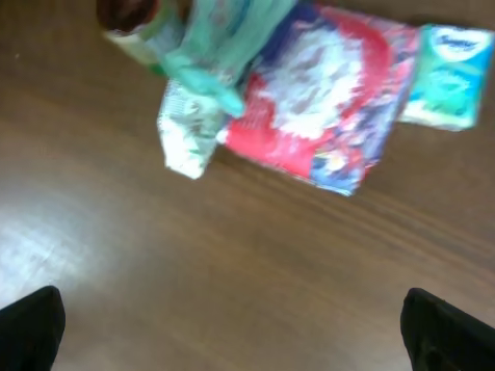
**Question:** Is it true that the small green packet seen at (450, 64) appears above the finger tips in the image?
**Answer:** yes

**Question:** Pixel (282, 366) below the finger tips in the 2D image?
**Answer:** yes

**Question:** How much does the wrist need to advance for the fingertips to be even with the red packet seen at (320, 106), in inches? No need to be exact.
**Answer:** approx. 7 in

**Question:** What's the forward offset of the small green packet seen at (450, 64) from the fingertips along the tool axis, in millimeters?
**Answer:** approx. 201 mm

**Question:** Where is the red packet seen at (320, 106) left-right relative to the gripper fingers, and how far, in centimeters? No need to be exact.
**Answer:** 7 cm to the right

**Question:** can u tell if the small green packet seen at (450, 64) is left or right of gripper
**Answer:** right

